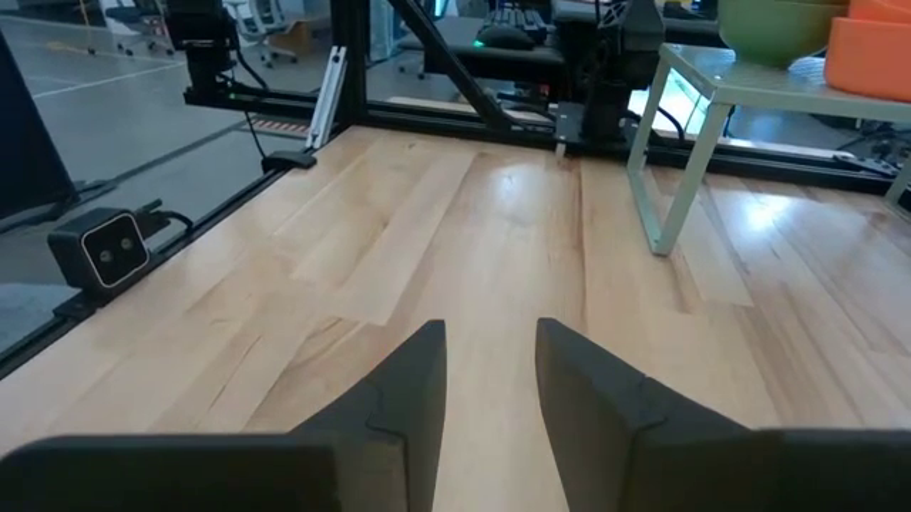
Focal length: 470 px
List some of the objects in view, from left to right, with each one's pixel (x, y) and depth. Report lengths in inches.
1. black camera: [98, 252]; 12.2 in
2. black computer mouse: [513, 37]; 37.7 in
3. orange bowl: [869, 59]; 13.5 in

